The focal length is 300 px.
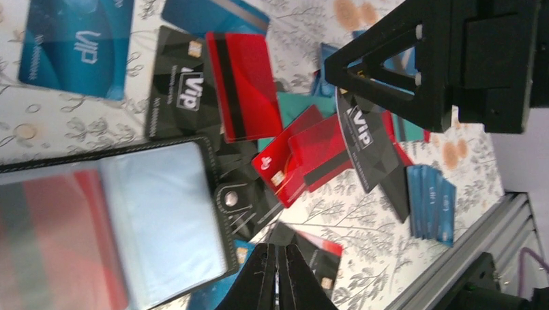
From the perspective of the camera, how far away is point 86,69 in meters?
0.181

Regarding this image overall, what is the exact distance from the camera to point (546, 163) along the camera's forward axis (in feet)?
1.701

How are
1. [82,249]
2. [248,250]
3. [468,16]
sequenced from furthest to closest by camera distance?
[248,250] → [82,249] → [468,16]

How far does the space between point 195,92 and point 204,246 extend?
0.111 metres

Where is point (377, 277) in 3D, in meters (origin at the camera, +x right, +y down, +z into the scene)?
(0.108, 0.129, 0.309)

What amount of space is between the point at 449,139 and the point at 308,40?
27.0 centimetres

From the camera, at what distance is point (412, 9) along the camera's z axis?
132 mm

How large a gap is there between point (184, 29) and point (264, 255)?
7.66 inches

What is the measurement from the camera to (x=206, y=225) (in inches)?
8.02

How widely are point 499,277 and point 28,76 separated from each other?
59.5cm

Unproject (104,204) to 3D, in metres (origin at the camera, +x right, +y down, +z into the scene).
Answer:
(-0.099, 0.029, 0.170)

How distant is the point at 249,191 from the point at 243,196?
28 mm

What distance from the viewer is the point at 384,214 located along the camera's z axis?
326mm

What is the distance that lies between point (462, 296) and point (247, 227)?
0.318 meters

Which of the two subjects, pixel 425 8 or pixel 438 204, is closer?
pixel 425 8

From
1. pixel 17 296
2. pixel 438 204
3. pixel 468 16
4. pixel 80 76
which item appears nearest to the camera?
pixel 468 16

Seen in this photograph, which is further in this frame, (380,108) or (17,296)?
(380,108)

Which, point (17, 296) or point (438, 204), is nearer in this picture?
point (17, 296)

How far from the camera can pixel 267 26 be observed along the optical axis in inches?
10.38

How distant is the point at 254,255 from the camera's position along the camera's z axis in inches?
3.23

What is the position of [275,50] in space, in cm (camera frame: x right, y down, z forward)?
(0.1, -9.5, 26.7)

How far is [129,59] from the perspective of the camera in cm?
19.6

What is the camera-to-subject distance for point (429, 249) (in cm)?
36.9
